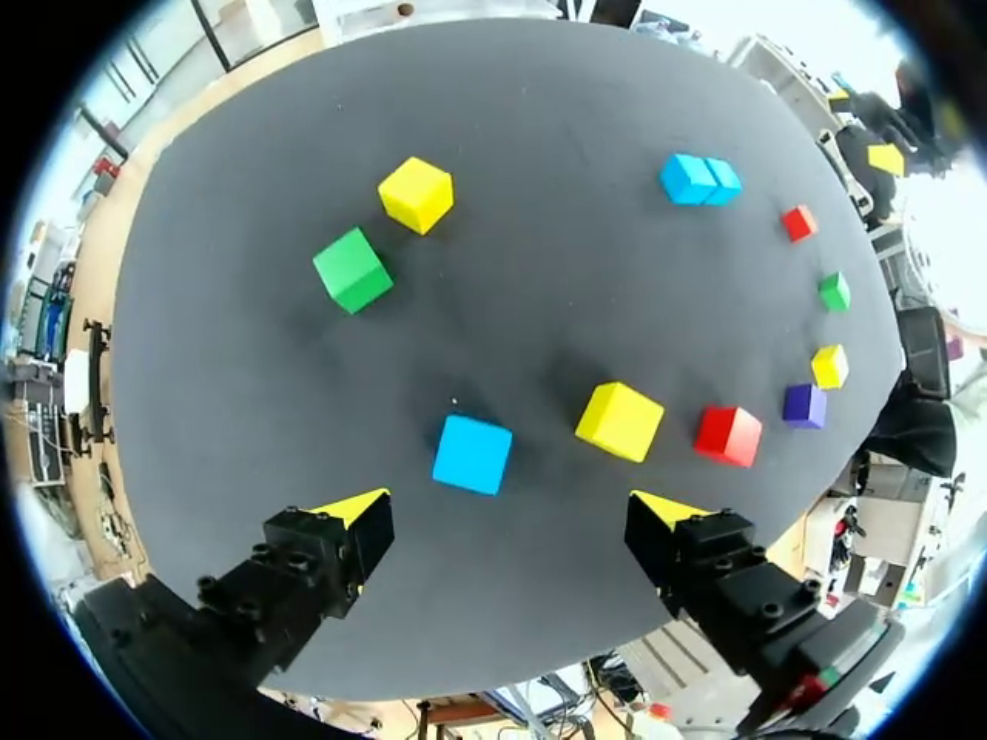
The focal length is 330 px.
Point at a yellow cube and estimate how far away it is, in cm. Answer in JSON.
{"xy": [622, 420], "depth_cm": 14.6}
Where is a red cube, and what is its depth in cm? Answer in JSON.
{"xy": [728, 440], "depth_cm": 15.3}
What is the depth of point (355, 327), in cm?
16.6
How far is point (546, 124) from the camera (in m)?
0.200
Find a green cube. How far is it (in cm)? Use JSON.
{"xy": [355, 276], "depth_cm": 14.2}
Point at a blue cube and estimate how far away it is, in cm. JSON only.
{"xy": [474, 447], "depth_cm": 13.7}
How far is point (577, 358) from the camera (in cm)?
17.8
